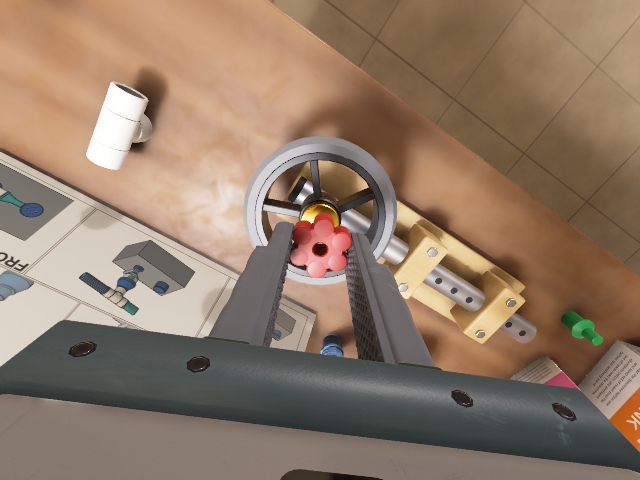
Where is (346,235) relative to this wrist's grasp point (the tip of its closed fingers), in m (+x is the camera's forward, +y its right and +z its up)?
(-0.019, 0.016, 0.006)

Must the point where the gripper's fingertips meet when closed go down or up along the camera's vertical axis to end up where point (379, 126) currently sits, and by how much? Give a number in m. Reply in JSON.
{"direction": "up", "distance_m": 0.113}

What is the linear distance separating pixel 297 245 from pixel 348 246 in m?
0.031

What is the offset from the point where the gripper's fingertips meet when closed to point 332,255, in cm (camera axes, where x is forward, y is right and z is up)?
(-1.4, 0.8, -0.6)

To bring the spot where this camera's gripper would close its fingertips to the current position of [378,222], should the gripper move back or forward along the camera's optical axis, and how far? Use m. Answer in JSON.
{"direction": "forward", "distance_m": 0.045}

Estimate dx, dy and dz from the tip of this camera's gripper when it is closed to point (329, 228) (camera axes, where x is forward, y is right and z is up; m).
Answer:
(-0.020, 0.006, 0.010)

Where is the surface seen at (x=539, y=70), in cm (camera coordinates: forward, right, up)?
(105.5, 72.6, 56.1)

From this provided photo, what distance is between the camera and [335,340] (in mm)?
386

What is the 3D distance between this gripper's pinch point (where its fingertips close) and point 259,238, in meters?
0.070

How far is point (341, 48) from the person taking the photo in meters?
1.034

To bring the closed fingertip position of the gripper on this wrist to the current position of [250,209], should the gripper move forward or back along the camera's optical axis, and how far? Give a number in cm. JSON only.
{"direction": "forward", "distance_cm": 4.2}

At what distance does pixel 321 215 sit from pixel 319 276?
3.8 centimetres

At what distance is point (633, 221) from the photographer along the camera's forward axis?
1239mm

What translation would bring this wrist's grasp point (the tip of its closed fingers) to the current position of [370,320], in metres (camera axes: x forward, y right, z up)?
(-0.089, 0.019, -0.027)

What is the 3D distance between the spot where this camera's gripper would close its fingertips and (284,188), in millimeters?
140

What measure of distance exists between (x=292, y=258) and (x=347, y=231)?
0.123 ft

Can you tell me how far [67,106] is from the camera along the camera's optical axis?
30.3 centimetres

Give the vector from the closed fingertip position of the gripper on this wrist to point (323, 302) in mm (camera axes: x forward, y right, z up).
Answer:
(171, 4, -71)

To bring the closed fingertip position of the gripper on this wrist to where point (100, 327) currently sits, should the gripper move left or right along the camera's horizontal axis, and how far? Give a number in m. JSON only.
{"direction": "left", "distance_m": 0.050}

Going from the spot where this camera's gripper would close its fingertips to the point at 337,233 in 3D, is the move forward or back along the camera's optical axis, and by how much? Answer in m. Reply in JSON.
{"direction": "back", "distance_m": 0.019}
